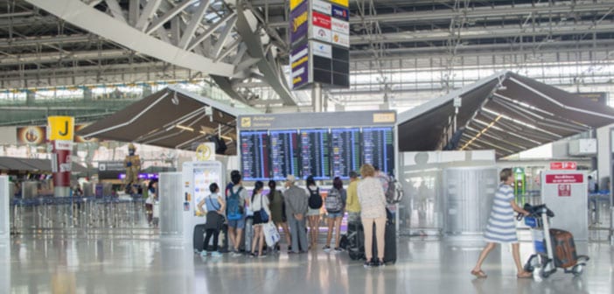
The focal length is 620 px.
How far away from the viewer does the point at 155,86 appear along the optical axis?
150 ft

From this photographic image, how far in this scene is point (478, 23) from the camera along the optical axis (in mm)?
32062

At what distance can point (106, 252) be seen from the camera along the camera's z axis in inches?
440

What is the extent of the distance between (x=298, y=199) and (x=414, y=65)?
113ft

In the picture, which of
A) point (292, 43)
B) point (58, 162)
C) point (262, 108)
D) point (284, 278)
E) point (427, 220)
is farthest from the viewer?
point (262, 108)

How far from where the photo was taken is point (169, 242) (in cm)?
1264

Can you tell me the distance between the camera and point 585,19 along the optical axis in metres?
31.5

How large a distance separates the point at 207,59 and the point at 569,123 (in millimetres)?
14352

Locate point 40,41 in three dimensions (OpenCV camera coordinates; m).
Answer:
(-13.03, -5.16, 30.12)

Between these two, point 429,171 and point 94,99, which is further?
point 94,99

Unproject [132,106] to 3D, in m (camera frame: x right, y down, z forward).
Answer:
(-4.08, -0.95, 14.41)

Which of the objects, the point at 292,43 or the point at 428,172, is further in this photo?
the point at 292,43

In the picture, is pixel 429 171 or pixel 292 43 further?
pixel 292 43

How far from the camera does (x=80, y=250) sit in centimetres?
1155

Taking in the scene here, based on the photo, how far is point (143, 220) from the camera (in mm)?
20844

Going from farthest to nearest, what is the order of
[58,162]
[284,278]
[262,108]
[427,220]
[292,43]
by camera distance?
[262,108]
[58,162]
[292,43]
[427,220]
[284,278]

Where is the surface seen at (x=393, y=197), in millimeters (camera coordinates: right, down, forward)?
(1440, 841, 10297)

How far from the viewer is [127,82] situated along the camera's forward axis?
44.9m

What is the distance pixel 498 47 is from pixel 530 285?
3159 centimetres

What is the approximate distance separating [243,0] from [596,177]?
21.1 metres

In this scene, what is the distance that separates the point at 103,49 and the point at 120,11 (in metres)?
19.1

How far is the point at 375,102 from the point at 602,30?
2075 centimetres

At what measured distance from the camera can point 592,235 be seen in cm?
1287
